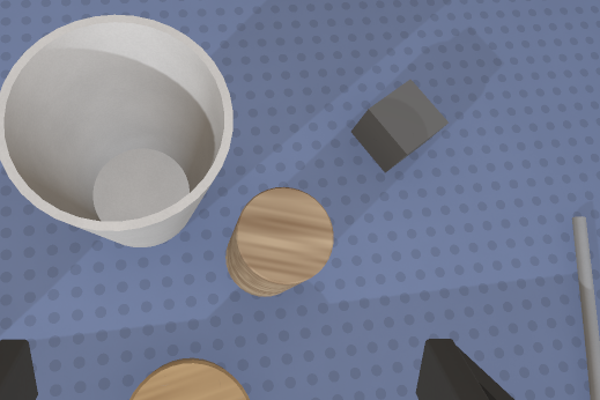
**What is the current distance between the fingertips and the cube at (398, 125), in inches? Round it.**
7 in.

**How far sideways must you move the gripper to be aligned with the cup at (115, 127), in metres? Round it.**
Left 0.05 m.

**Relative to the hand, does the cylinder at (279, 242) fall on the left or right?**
Right.

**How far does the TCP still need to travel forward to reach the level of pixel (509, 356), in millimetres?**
112 mm.

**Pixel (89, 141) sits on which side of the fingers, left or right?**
Left.

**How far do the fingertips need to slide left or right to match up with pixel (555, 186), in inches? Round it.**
Right 7 in.

